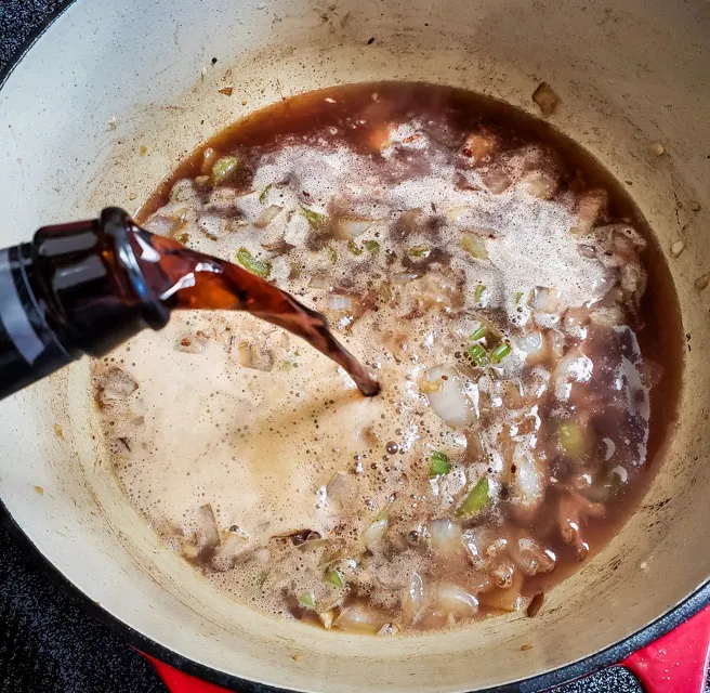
The point at (55, 465) lies at roughly 29.3 cm from the camera.
Judging by eye, the chopped onion located at (450, 397) is 30.7 cm from the camera.
From the camera's viewpoint, the farther of the point at (568, 507) and the beer bottle mouth is the point at (568, 507).
In terms of distance to the camera, between the point at (29, 588) and the point at (352, 112) the larger belongs to the point at (352, 112).
